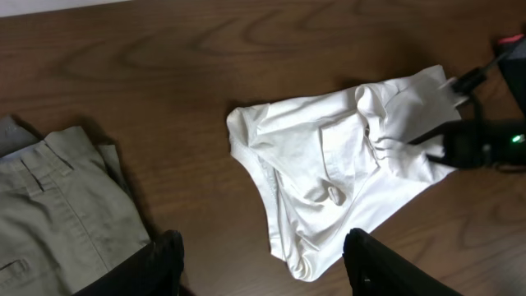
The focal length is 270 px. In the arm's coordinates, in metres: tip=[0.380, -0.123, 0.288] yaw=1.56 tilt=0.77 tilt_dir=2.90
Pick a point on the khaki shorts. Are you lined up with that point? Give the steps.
Khaki shorts: at (57, 205)
Where the gripper would land, going straight down: (216, 231)
Error right in the image ≈ -0.167 m
Error up in the image ≈ 0.024 m
Image right, in the arm's axes = (cos(yaw), sin(yaw)) = (cos(1.56), sin(1.56)) = (0.011, 1.000)
Image up, in the arm's axes = (-sin(yaw), cos(yaw)) = (-1.000, 0.011)
Move = error right × image right + error up × image up = -0.167 × (0.011, 1.000) + 0.024 × (-1.000, 0.011) = (-0.026, -0.167) m
Goal = tip + move = (0.380, -0.123) + (-0.026, -0.167) = (0.354, -0.290) m
Length of the move = √((-0.026)² + (-0.167)²) = 0.169 m
Lined up (within 0.02 m)? 0.169 ≥ 0.02, so no
